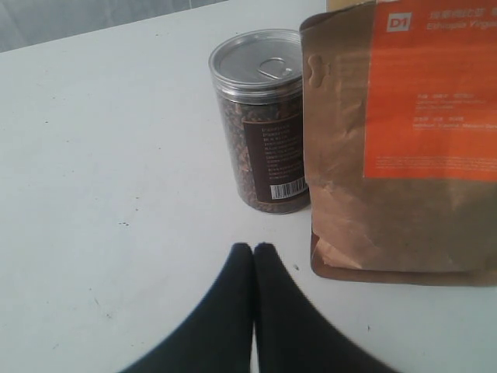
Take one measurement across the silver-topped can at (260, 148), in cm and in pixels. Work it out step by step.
True span ~ 13.8 cm
Opposite edges: (252, 32), (265, 212)
Span in the image = sqrt((265 - 252)**2 + (212 - 32)**2) = 180 px
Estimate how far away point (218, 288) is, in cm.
8.8
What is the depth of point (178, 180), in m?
0.358
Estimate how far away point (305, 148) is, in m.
0.205
